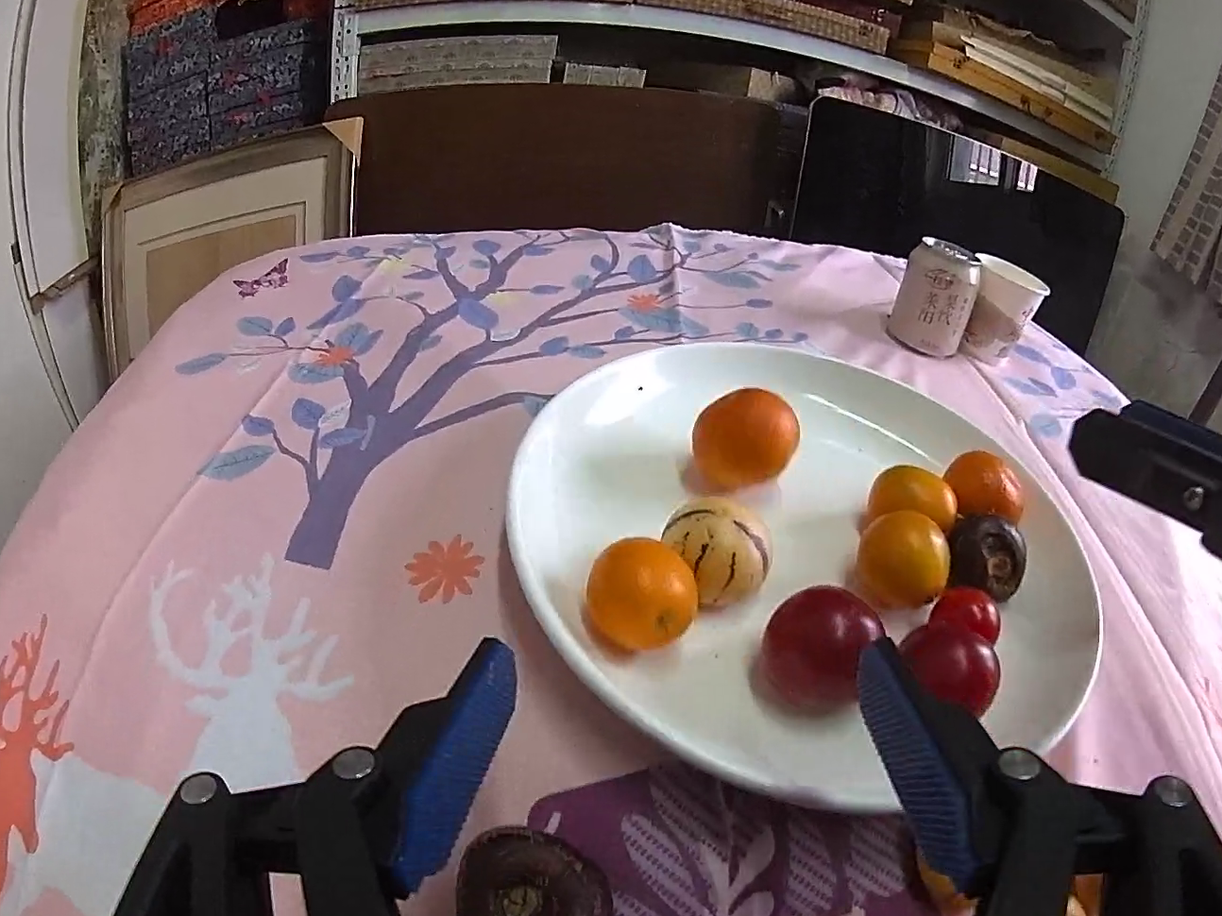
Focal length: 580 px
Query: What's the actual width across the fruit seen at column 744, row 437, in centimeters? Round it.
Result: 5 centimeters.
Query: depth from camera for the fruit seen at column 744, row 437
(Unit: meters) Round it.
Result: 0.24 meters.
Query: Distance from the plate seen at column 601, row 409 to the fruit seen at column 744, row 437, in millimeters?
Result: 69 millimeters.
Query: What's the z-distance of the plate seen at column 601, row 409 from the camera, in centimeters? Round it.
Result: 26 centimeters.
